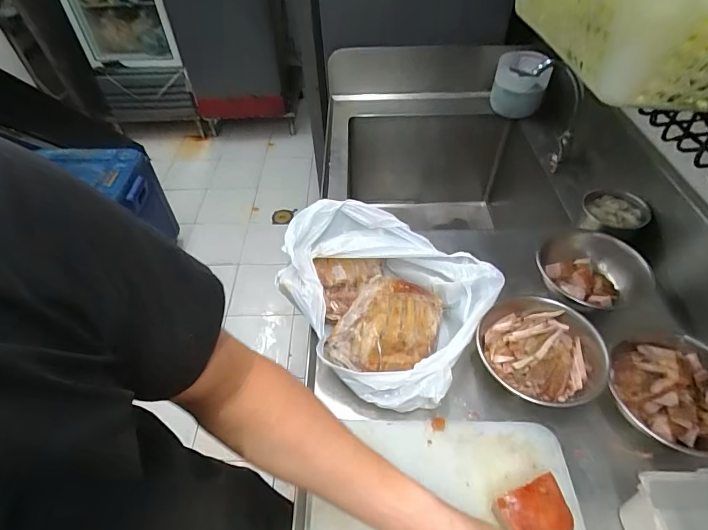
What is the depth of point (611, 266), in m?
0.695
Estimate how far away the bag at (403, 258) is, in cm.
66.5
